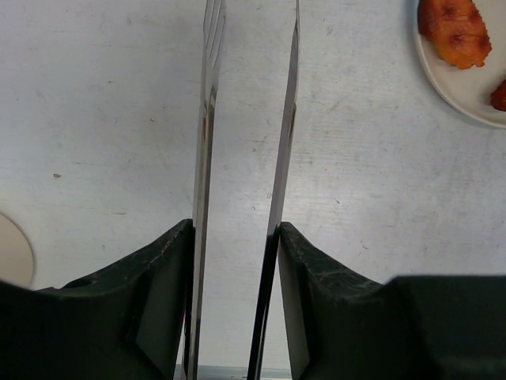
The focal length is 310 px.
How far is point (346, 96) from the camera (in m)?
0.274
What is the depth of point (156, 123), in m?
0.278
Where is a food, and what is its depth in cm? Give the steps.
Pixel: (452, 24)
Endpoints: (423, 34), (488, 34)
Size in the image = 488 - 423 = 65 px
Physical size ≈ 4.7 cm
Distance = focal length · physical size / size in the image = 310 · 4.7 / 65 = 22.4 cm
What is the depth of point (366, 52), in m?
0.264
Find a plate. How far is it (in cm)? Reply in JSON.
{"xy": [466, 89], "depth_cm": 26.5}
